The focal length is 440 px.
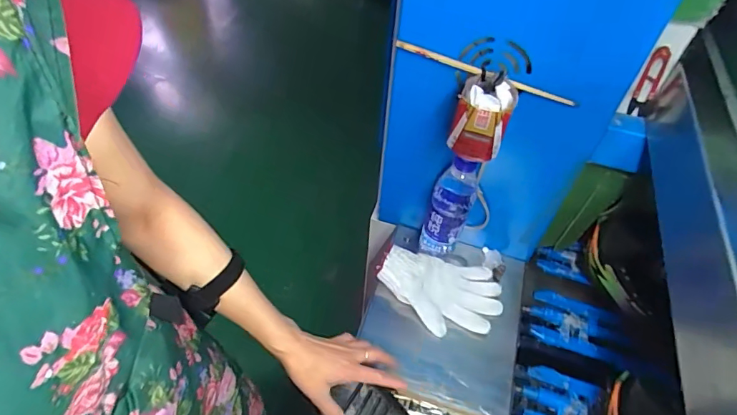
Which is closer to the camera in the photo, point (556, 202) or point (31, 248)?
point (31, 248)

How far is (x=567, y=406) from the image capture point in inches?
25.10

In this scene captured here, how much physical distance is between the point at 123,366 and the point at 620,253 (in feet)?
2.28

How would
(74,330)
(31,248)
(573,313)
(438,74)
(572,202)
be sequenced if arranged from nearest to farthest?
(31,248) < (74,330) < (438,74) < (572,202) < (573,313)

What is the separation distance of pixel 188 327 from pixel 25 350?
0.26m

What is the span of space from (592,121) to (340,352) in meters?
0.42

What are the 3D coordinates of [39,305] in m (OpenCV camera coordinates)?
(-0.153, 0.046, 0.206)

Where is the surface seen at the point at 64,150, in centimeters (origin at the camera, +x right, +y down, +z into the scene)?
(-14.0, -2.6, 20.2)

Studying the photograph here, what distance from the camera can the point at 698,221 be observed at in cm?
59.0

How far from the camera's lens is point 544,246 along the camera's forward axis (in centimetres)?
78.7

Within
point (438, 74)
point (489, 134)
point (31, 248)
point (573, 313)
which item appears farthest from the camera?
point (573, 313)

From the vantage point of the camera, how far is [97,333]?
0.783 feet

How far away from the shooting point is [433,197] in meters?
0.69

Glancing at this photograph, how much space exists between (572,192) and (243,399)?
53.0cm

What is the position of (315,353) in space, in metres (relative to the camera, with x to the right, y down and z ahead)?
(-0.063, 0.173, 0.523)

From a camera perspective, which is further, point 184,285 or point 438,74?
point 438,74

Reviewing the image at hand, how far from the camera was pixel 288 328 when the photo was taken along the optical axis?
51.6 centimetres

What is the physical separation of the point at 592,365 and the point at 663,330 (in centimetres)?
20.9

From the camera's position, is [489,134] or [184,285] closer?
[184,285]

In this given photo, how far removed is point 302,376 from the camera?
0.51 m

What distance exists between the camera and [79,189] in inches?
8.61

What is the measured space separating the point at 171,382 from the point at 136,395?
0.03 m

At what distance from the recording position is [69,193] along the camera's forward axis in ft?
0.70
